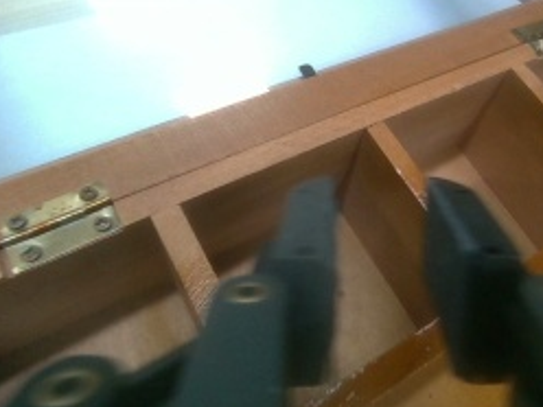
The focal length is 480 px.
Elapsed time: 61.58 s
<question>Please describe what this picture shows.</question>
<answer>A dark robotic gripper is positioned above a wooden box that is divided into compartments and fitted with brass-coloured hinges.</answer>
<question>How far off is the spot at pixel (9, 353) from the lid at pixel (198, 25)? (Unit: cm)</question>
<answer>15.1 centimeters</answer>
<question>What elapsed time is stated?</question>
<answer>61.58 s</answer>
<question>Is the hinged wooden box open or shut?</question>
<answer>It is open.</answer>
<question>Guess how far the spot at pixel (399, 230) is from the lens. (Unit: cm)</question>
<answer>14.4 centimeters</answer>
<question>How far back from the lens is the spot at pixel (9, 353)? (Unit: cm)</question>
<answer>14.6 centimeters</answer>
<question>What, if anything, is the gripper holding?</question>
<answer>The gripper does not appear to be holding anything.</answer>
